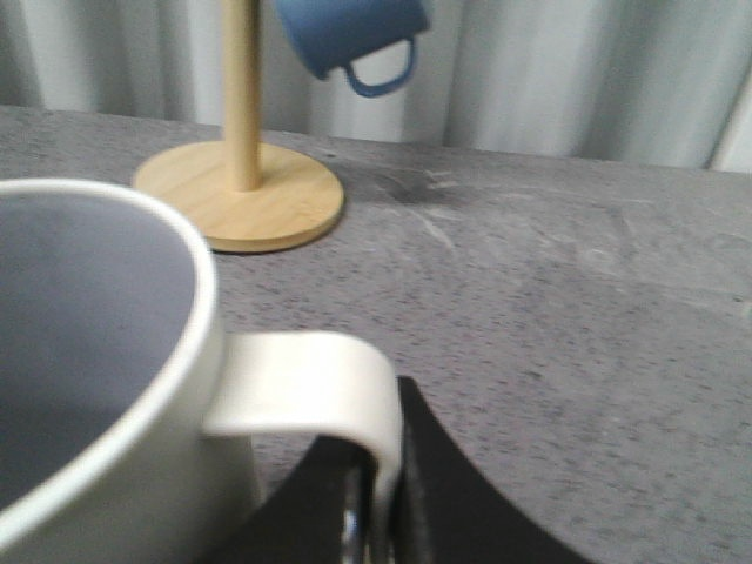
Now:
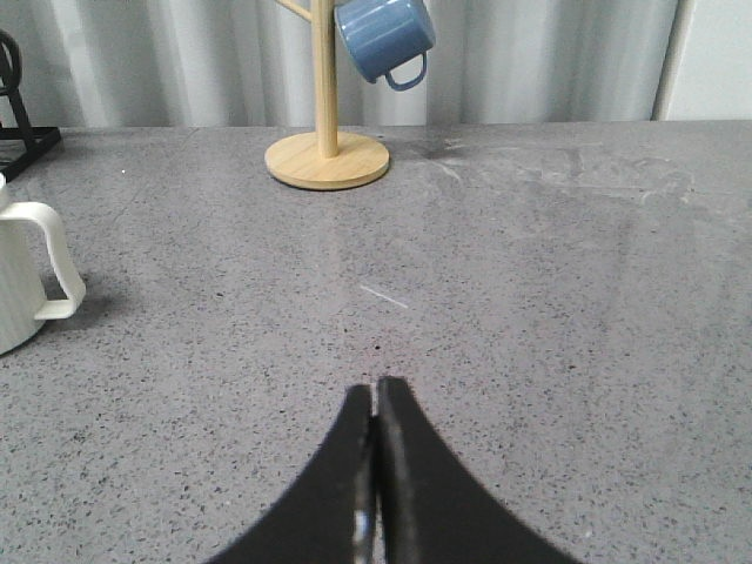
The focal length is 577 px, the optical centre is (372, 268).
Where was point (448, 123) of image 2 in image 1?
[430, 145]
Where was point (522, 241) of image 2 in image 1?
[574, 403]
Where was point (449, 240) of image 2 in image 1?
[443, 390]
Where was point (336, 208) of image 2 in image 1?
[247, 294]
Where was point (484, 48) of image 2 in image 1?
[493, 42]
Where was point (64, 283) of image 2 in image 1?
out of view
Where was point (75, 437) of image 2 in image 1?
out of view
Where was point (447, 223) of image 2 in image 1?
[437, 347]
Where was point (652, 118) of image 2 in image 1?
[707, 165]
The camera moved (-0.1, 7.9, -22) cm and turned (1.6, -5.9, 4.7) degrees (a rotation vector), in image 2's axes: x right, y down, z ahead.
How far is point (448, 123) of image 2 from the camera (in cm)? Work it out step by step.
In image 1: (430, 145)
Lens distortion: small
With the camera's turn undone = (430, 145) rotated by (-1.6, 5.9, -4.7) degrees = (480, 153)
Disparity in x = 480 − 448 = 32 px
Pixels from centre = 480 − 372 = 108 px
Depth = (focal length × move right − pixels from centre × move ahead) / disparity = (577 × (-0.1) − 108 × (-22)) / 32 = (-57.7 − (-2376)) / 32 = 2318.3 / 32 = 72.4 cm
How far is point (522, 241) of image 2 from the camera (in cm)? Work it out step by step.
In image 1: (574, 403)
Lens distortion: small
With the camera's turn undone = (574, 403) rotated by (-1.6, 5.9, -4.7) degrees = (657, 406)
Disparity in y = 406 − 241 = 165 px
Pixels from centre = 406 − 268 = 138 px
Depth = (focal length × move down − pixels from centre × move ahead) / disparity = (577 × 7.9 − 138 × (-22)) / 165 = (4558.3 − (-3036)) / 165 = 7594.3 / 165 = 46.0 cm
